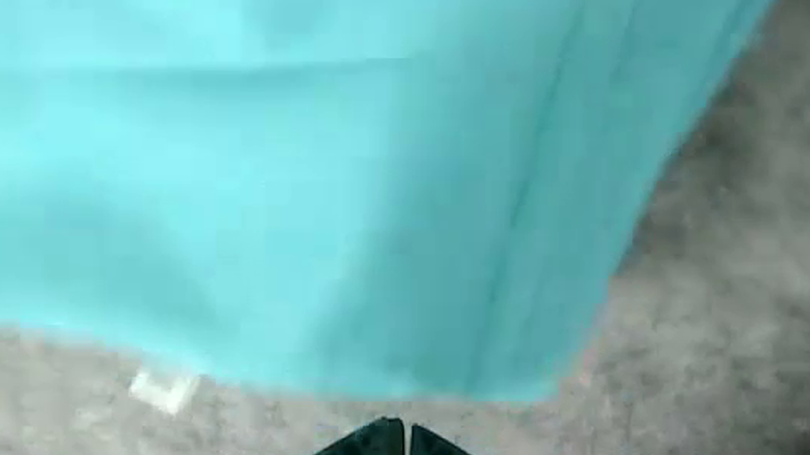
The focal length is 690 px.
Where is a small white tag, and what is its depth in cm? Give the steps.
Position in the image: (166, 392)
Opposite edges: (130, 388), (191, 396)
Size in the image = sqrt((191 - 130)**2 + (396 - 388)**2) = 62 px
Actual size ~ 1.5 cm
Depth = focal length * actual size / size in the image = 690 * 1.5 / 62 = 16.7 cm
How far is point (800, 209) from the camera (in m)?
0.12
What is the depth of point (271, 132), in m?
0.11
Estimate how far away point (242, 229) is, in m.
0.13
